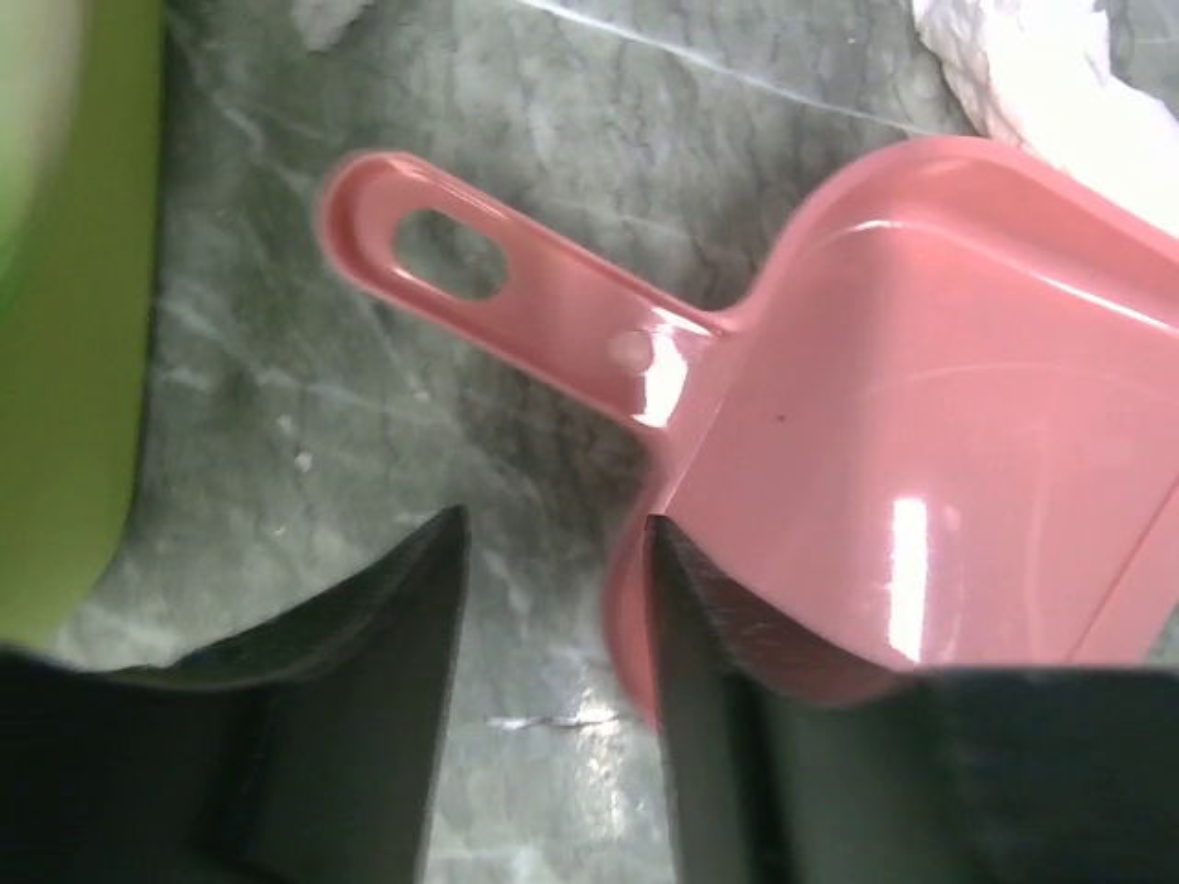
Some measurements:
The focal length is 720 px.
For a robot that picked up the looped dustpan handle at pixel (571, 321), which way would it carry it to reach the pink dustpan, left or right in the frame?
=> right
Is the looped dustpan handle under 2 inches across?
=> yes
